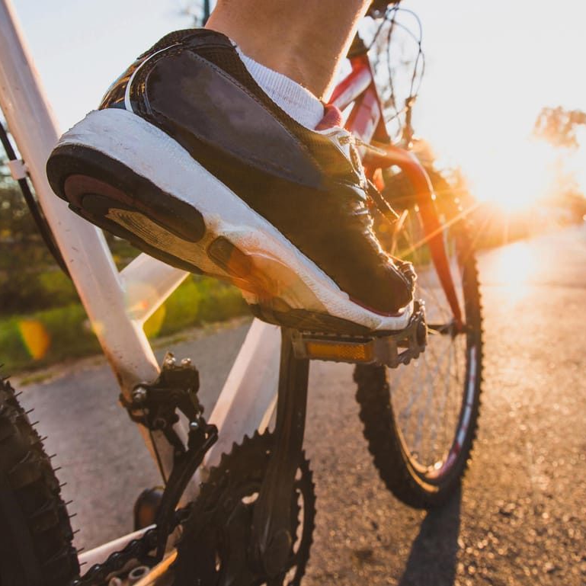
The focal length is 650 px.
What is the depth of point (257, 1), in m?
0.504
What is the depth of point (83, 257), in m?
0.573
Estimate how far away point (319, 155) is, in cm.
48.7
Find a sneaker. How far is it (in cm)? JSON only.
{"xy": [235, 188], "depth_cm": 46.3}
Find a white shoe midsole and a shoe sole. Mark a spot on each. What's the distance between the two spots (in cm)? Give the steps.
White shoe midsole: pixel (218, 218), depth: about 44.0 cm
Shoe sole: pixel (197, 224), depth: about 43.2 cm
Gap in the image plane: about 1.3 cm
Depth gap = 44.0 - 43.2 = 0.8 cm
Straight-line distance = sqrt(gap in the image plane^2 + depth gap^2) = sqrt(1.3^2 + 0.8^2) = 1.5 cm
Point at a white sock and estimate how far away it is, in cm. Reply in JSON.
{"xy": [286, 93], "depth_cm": 49.2}
